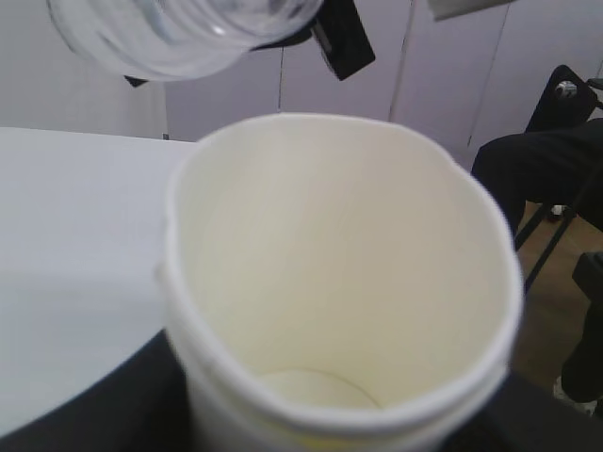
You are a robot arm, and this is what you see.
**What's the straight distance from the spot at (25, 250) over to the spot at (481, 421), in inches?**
14.0

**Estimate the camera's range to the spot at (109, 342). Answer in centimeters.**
27.3

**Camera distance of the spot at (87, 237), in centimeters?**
36.1

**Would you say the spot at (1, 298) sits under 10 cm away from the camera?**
No

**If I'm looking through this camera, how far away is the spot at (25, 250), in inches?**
13.4

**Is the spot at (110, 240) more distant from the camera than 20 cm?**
Yes

